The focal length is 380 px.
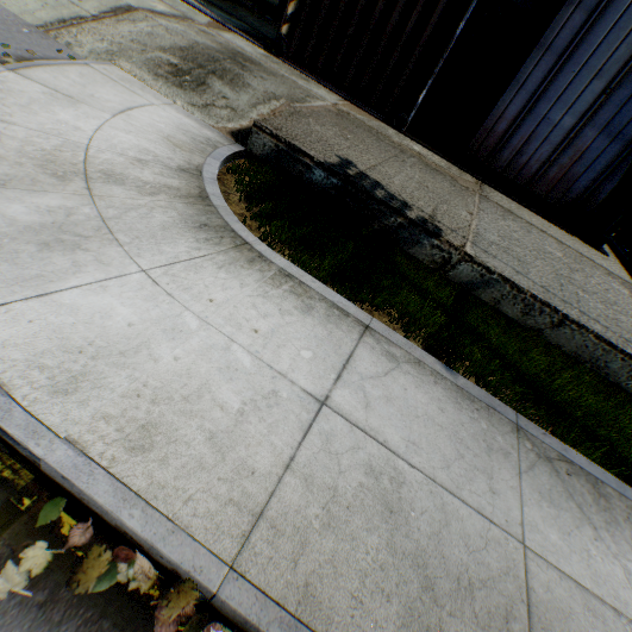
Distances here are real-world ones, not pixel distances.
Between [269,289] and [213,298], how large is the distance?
642 mm

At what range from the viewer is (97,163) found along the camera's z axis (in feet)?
13.8

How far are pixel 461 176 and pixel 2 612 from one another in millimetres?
10811

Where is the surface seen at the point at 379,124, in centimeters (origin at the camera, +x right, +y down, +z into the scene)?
(173, -528, 1031)

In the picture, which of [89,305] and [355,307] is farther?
[355,307]

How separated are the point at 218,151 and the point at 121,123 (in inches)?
53.0

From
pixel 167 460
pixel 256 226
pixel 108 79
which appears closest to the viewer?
pixel 167 460

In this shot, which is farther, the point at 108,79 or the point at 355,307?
the point at 108,79

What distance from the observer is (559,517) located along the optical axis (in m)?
3.38

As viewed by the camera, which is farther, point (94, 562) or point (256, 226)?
point (256, 226)

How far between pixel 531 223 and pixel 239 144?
23.7 feet

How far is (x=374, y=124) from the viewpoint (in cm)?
1003

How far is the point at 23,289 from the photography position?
2.72 m

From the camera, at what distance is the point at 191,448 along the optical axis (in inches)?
95.9

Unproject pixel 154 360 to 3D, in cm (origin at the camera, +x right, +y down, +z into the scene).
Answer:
(-118, 31, 277)

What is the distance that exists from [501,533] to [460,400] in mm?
1254

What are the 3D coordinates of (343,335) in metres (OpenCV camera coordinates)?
(0.28, 0.19, 3.90)

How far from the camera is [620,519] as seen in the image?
369cm

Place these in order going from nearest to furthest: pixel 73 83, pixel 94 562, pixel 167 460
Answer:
1. pixel 94 562
2. pixel 167 460
3. pixel 73 83

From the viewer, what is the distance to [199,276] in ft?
11.8

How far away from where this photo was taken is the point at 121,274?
3216 mm

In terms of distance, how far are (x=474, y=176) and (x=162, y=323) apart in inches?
399

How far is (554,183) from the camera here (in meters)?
10.2
